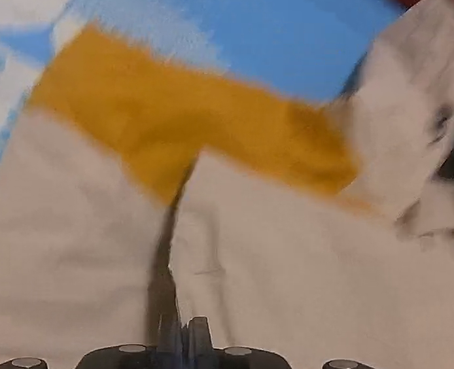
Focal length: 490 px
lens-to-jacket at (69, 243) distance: 19.5cm
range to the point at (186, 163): 24.2cm
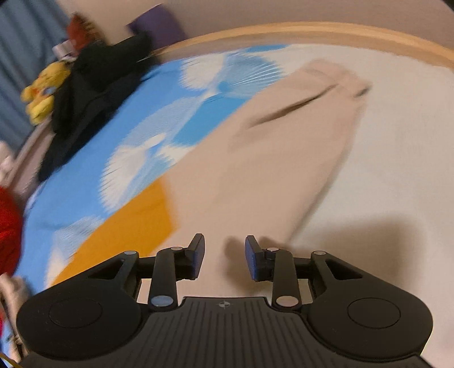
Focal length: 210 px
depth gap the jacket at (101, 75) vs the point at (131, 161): 17.0cm
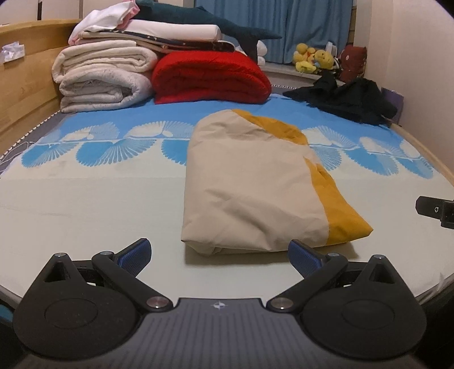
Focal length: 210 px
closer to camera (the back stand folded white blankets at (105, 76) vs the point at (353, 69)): The back stand folded white blankets at (105, 76)
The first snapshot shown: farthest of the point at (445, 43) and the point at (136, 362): The point at (445, 43)
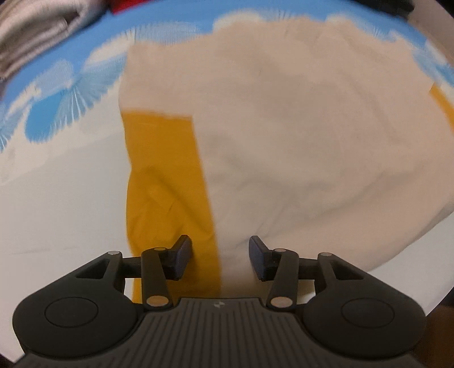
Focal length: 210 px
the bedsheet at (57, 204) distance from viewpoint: 22.6cm
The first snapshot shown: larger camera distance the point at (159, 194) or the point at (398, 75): The point at (398, 75)
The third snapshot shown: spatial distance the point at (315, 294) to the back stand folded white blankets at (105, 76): 111.3cm
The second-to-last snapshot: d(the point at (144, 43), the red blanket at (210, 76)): 40.7cm
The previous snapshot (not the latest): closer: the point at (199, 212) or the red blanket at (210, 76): The point at (199, 212)
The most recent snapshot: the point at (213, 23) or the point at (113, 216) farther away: The point at (213, 23)
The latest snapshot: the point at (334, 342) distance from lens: 3.8cm
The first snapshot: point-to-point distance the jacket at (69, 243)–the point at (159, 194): 5.1cm
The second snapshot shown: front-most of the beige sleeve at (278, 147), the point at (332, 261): The point at (332, 261)
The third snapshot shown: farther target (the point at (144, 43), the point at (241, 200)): The point at (144, 43)
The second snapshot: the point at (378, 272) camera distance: 14.0cm
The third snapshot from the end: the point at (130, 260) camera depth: 8.1cm
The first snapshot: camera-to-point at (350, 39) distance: 48.2cm
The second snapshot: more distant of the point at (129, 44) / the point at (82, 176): The point at (129, 44)
